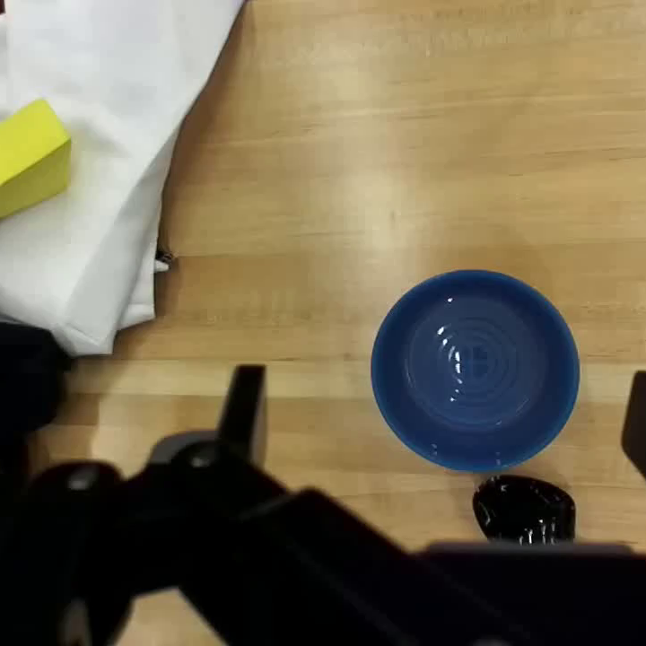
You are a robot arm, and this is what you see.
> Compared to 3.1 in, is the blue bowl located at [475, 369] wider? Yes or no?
yes
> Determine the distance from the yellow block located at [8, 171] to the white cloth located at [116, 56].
4.4 in
